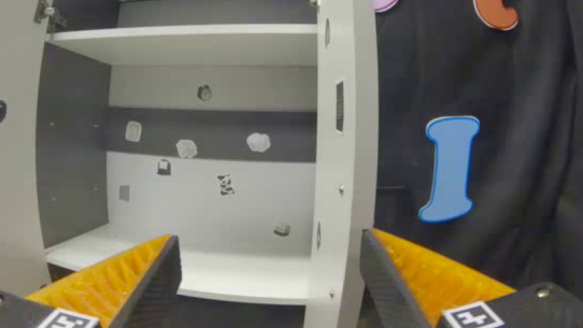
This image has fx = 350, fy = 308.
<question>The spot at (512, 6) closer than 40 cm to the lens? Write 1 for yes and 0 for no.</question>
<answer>0</answer>
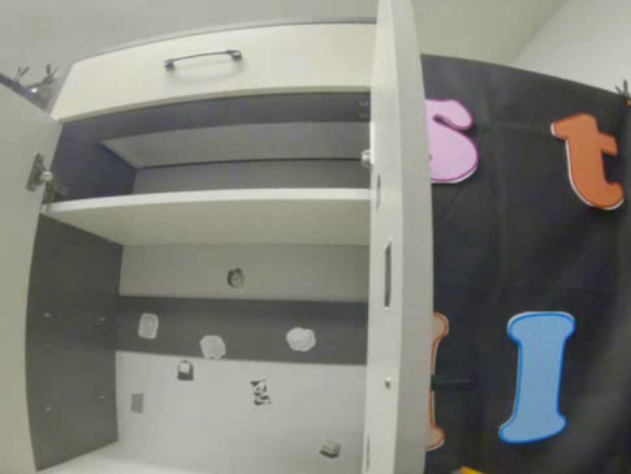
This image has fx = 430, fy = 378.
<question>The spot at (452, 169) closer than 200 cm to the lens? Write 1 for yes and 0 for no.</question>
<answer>1</answer>
